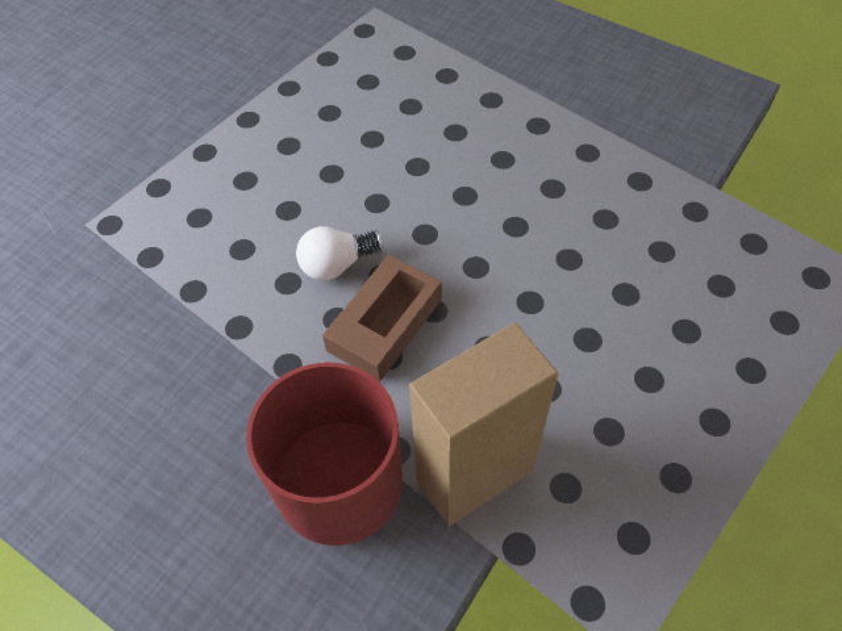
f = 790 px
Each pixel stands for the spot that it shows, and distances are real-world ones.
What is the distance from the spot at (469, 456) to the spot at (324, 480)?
11.5 cm.
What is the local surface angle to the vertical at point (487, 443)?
0°.
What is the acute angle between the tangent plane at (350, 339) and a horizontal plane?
0°.
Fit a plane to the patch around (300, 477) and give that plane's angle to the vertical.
90°.
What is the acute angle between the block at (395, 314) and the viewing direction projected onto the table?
35°.
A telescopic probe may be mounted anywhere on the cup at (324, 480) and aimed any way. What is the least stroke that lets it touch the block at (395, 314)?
3.1 cm.
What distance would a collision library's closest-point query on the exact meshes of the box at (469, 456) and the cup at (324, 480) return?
0.7 cm.
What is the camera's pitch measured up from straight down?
32°.
